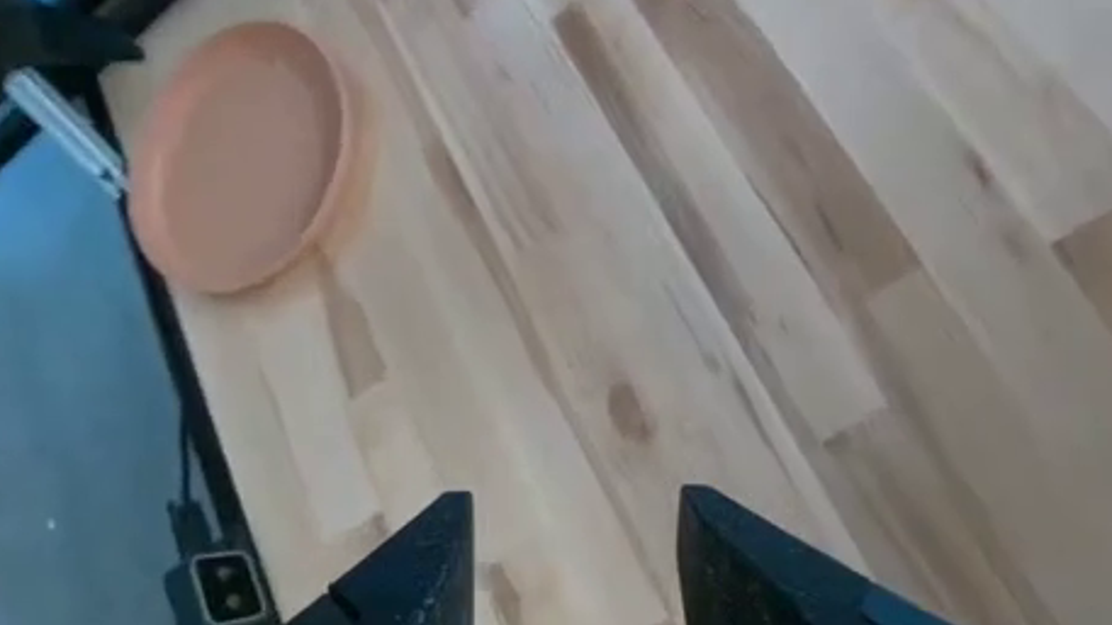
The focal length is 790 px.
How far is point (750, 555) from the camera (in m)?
0.082
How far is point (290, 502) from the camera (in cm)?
49.2
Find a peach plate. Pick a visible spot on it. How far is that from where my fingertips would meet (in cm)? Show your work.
Where the fingertips would meet: at (581, 523), depth ≈ 10.9 cm
Peach plate: at (242, 154), depth ≈ 54.2 cm
Ahead = object depth − fingertip depth = 54.2 − 10.9 = 43.3 cm
Right of the fingertips ≈ -19.1 cm
Down from the fingertips ≈ -18.0 cm
Straight-line distance = √(ahead² + right² + down²) = √(43.3² + (-19.1)² + (-18.0)²) = 50.6 cm
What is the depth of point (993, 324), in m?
0.344
